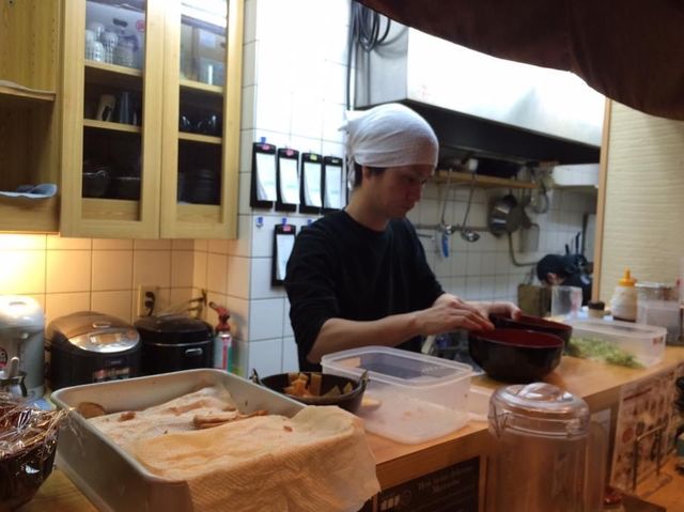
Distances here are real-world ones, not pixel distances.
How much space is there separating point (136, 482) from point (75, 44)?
160cm

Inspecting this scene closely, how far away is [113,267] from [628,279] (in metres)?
1.69

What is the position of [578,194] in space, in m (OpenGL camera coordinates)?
(1.55, 0.41, -3.81)

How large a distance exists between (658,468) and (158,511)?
3.51ft

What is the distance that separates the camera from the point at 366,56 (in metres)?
2.21

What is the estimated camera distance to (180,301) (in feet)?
7.49

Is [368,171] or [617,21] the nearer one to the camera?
[617,21]

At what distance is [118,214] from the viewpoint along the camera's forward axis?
1.88 meters

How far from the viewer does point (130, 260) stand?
83.7 inches

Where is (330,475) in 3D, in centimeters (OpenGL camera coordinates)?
(-1, -22, -59)

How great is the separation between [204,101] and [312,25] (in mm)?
515

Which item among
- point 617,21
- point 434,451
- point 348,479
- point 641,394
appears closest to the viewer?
point 348,479

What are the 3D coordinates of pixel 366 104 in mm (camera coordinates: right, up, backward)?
(91, 575, -2205)

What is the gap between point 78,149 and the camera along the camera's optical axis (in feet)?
5.78

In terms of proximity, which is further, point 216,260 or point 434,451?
point 216,260

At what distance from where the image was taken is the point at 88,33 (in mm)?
1789

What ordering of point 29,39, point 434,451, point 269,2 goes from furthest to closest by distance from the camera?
point 269,2, point 29,39, point 434,451

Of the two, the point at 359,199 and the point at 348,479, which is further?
the point at 359,199

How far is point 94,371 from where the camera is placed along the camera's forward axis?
1.71 metres

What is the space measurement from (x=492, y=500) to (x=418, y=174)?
797 millimetres

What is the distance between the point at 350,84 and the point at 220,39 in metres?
0.52

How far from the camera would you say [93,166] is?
1832 mm

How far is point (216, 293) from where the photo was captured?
7.34 feet
